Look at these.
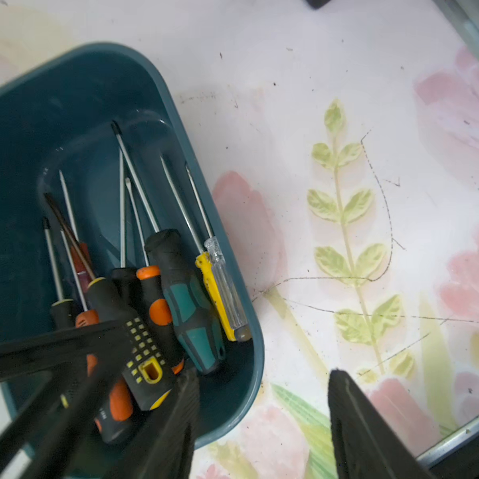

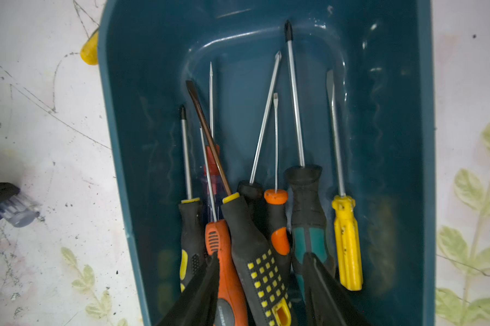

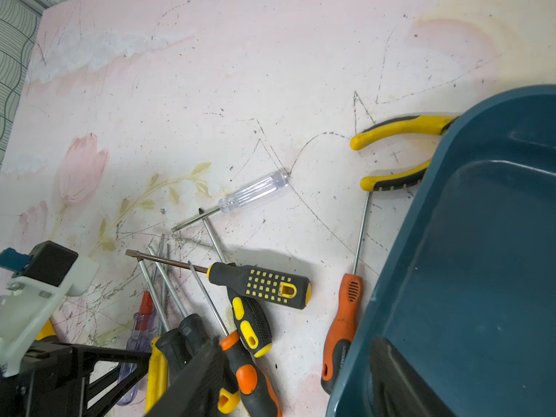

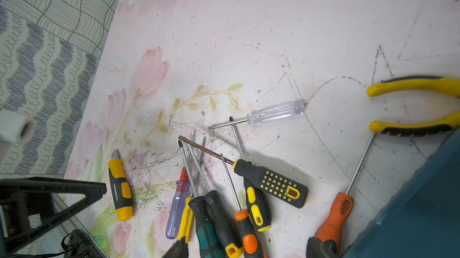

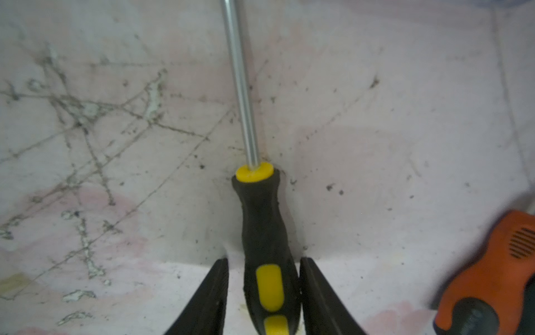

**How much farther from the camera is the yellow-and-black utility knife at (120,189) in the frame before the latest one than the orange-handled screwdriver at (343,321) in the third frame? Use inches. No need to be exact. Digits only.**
6

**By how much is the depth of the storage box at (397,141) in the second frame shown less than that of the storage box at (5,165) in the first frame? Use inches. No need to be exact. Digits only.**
4

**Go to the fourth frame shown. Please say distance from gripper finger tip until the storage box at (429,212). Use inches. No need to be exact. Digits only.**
7

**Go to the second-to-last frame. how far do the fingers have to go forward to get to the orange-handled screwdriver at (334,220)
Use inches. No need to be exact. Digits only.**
3

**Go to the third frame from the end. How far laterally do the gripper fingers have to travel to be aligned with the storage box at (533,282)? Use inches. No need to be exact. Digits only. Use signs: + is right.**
7

